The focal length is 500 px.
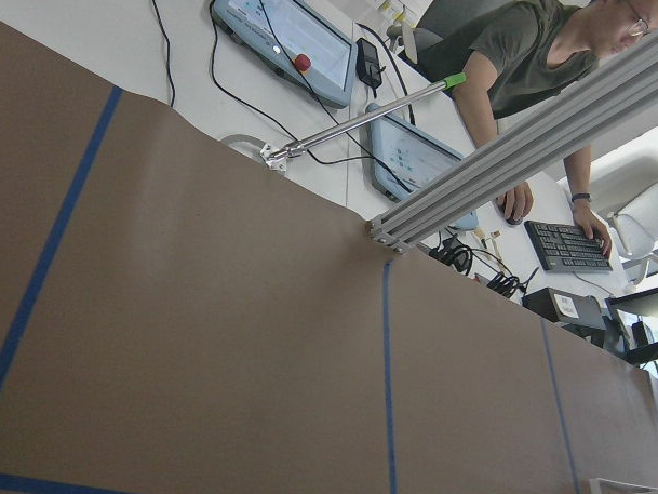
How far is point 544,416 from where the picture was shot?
2.629 ft

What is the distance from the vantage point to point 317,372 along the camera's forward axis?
1.828 ft

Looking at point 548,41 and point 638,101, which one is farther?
point 548,41

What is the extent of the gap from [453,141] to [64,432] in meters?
1.109

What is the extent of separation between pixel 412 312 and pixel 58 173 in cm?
46.7

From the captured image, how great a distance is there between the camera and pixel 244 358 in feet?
1.667

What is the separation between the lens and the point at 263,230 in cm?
59.8

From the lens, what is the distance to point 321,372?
1.843ft

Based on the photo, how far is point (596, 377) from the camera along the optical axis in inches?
38.35

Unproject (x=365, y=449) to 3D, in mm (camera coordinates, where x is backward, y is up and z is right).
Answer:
(-552, -224, 41)

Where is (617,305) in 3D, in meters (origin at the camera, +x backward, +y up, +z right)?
(-1.103, -0.129, 0.638)

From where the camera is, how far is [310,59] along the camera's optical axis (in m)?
0.968

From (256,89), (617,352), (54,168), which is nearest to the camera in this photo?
(54,168)

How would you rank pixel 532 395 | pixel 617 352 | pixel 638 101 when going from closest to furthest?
pixel 638 101
pixel 532 395
pixel 617 352

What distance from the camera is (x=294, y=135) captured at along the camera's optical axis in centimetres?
88.2

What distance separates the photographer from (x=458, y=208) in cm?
65.1

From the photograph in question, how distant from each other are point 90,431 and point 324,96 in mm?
726

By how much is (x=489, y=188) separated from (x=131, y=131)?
0.419 meters

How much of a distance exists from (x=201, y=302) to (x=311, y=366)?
143 mm

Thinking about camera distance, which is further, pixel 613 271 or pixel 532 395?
pixel 613 271

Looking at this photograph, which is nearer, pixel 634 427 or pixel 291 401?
pixel 291 401

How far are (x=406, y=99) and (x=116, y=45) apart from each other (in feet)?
1.937

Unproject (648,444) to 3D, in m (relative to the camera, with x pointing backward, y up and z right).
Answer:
(-0.988, -0.395, 0.639)
